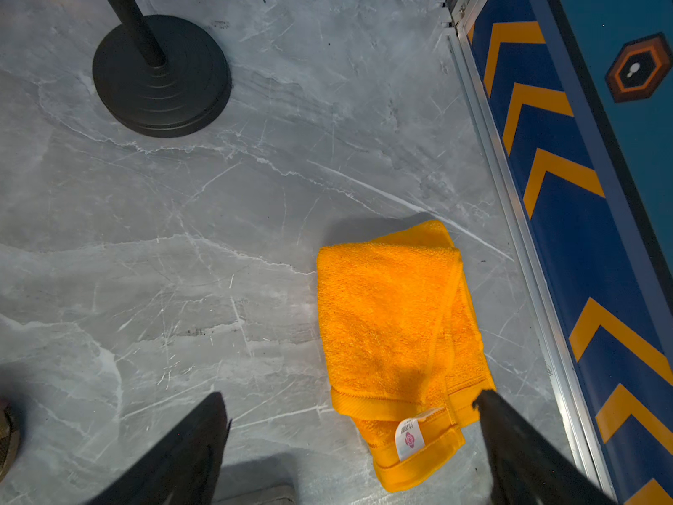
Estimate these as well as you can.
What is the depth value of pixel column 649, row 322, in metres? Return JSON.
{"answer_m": 0.239}
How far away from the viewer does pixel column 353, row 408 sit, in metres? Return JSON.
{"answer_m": 0.212}
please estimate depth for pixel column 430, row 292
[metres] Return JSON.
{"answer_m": 0.237}
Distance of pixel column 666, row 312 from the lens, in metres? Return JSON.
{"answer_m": 0.226}
